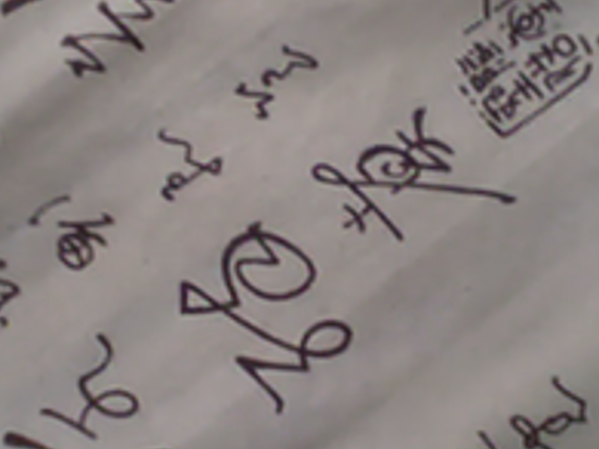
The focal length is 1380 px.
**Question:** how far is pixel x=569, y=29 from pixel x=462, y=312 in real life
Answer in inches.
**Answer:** 3.0 in.

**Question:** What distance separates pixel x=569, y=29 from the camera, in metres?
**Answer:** 0.344 m.

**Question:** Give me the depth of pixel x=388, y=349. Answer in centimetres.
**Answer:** 33.3 cm.

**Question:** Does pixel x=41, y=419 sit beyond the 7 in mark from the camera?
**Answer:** Yep.

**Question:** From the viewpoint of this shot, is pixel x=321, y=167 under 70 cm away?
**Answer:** Yep.

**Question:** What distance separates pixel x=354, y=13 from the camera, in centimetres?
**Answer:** 34.6 cm.

